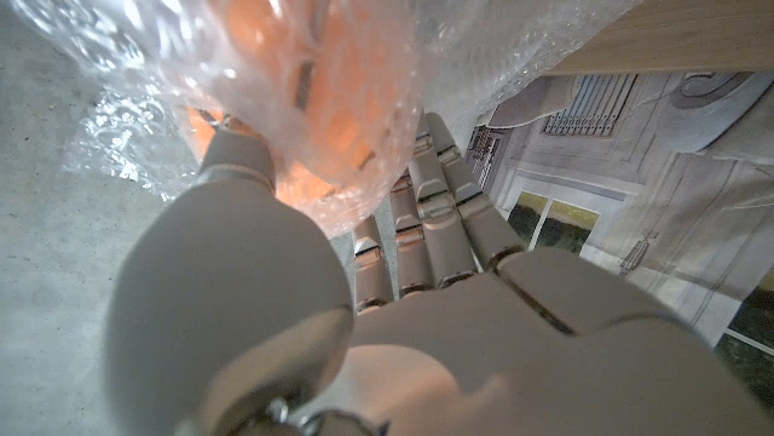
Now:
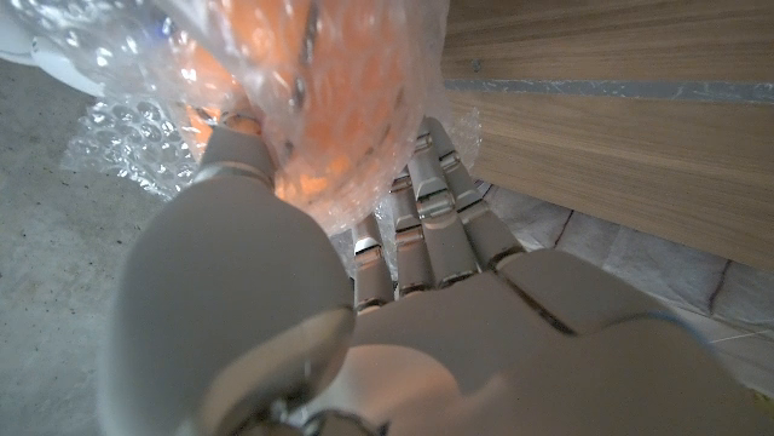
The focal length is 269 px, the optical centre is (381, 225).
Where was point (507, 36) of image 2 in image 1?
out of view
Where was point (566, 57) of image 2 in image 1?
out of view
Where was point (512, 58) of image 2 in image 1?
out of view
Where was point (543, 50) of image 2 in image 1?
out of view
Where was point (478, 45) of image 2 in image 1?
out of view
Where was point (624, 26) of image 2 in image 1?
out of view
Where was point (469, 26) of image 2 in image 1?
out of view
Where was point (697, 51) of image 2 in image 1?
out of view
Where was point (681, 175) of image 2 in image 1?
out of view
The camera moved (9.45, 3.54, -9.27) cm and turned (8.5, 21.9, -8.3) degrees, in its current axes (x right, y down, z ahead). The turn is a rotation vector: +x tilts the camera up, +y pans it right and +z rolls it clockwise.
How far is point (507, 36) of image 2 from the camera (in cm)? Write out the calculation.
In image 1: out of view, so can't triangulate
Depth by eye ~ 27.5 cm
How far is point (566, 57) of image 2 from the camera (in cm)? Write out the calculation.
In image 1: out of view, so can't triangulate
Depth by eye ~ 25.5 cm
